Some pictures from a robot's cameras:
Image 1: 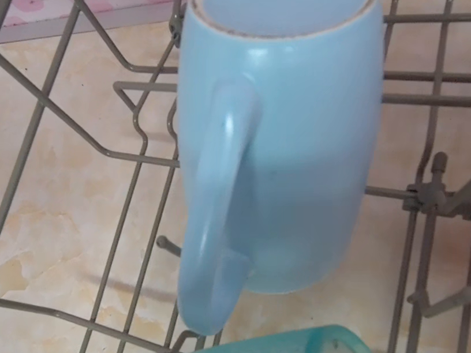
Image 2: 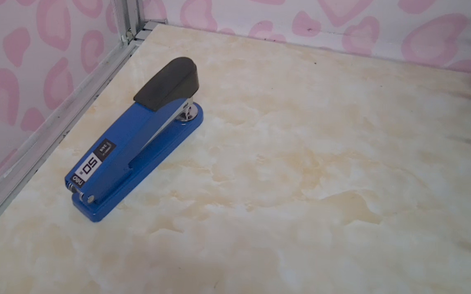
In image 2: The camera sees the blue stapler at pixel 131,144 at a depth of 20.5 centimetres.
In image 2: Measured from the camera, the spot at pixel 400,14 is 39.6 centimetres away.
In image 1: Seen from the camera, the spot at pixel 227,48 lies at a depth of 11.8 centimetres.
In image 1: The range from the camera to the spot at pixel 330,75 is 11.8 centimetres.
